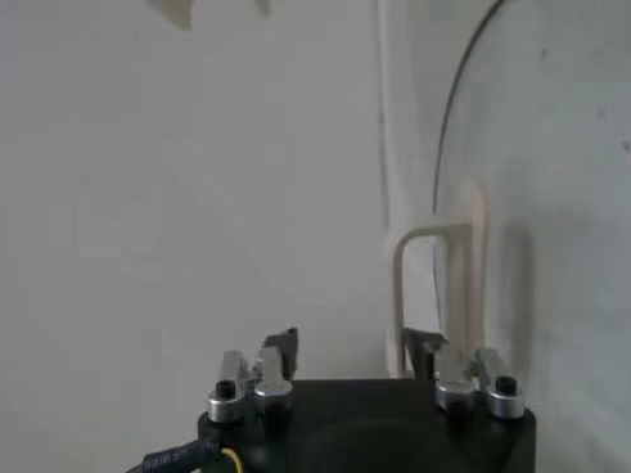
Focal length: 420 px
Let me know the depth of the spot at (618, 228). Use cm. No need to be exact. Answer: 14 cm.
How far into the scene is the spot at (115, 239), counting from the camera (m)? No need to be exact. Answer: 0.61 m.
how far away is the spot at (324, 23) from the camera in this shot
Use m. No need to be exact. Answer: 0.56 m.
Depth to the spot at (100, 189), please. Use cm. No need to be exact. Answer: 59 cm.
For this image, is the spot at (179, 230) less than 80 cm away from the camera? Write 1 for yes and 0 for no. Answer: 1
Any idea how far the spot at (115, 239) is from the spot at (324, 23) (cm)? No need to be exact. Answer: 41 cm.
